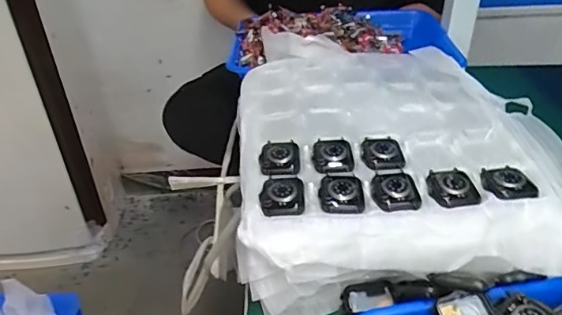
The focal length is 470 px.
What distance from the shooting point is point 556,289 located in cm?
37.7

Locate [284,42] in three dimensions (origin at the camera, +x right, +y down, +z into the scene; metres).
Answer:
(0.005, -0.150, 0.607)

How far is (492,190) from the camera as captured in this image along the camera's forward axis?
0.40 metres

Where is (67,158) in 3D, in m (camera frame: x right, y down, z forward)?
(-0.610, 0.003, 1.337)

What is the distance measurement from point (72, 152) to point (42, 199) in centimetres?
17.8

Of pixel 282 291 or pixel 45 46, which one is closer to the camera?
pixel 282 291

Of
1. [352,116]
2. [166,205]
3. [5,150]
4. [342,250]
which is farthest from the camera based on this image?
[166,205]

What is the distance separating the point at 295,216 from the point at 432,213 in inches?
4.42

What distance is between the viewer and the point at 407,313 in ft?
1.19

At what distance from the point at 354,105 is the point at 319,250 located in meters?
0.20

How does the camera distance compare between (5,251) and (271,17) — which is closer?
(271,17)

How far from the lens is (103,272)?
4.795 ft

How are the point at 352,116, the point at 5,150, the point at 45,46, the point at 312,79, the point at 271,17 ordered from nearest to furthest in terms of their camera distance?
the point at 352,116, the point at 312,79, the point at 271,17, the point at 45,46, the point at 5,150

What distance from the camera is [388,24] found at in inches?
30.68

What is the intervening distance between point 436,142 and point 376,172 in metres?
0.08

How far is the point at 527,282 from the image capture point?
1.238 ft

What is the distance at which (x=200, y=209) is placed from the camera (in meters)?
1.64

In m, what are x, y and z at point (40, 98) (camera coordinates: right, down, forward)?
(-0.643, -0.157, 1.252)

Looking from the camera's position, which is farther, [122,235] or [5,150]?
[122,235]

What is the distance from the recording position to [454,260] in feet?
1.18

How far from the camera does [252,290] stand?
1.270ft

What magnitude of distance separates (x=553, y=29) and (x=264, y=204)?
116.9cm

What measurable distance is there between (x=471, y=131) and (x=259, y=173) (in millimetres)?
219
